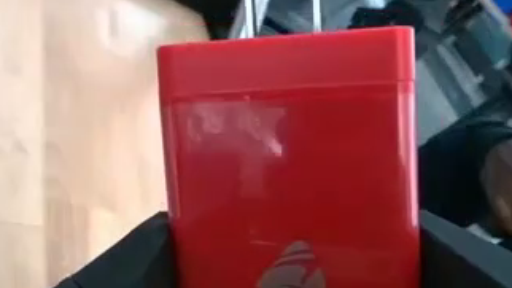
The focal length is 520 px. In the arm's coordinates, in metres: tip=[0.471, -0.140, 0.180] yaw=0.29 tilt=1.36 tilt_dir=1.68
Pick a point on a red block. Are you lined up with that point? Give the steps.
Red block: at (288, 180)
Spot straight below the gripper: below the picture
Gap right in the picture ≈ -0.014 m
Gap up in the picture ≈ -0.007 m, after correcting for the viewing angle (in raw pixels, the point is above the landing spot)
Picture right, in the arm's axes = (cos(yaw), sin(yaw)) = (cos(0.29), sin(0.29)) = (0.958, 0.286)
Picture up, in the arm's axes = (-sin(yaw), cos(yaw)) = (-0.286, 0.958)
Move = gap right × picture right + gap up × picture up = -0.014 × (0.958, 0.286) + (-0.007) × (-0.286, 0.958) = (-0.011, -0.011) m
New position = tip + move = (0.471, -0.140) + (-0.011, -0.011) = (0.460, -0.151) m
Distance to move = √((-0.011)² + (-0.011)²) = 0.016 m
Lined up (within 0.02 m)? 0.016 < 0.02, so yes
